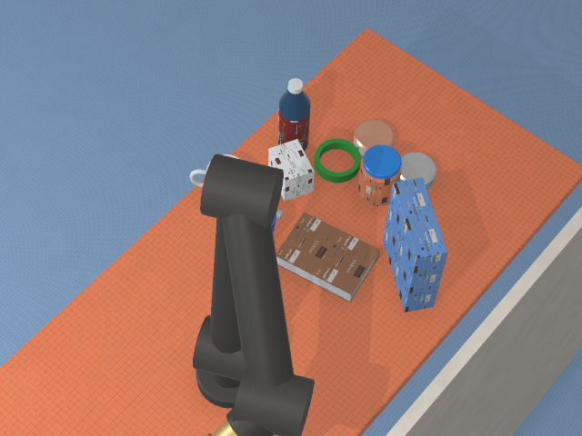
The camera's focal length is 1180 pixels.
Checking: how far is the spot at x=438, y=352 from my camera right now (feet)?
10.1
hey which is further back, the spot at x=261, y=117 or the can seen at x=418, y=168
spot at x=261, y=117
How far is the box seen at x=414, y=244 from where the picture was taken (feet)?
7.1
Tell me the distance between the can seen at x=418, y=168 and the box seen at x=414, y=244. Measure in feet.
1.1
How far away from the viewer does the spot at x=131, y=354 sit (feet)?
7.4
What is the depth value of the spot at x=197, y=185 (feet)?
8.0
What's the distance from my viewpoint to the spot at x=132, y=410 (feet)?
7.2
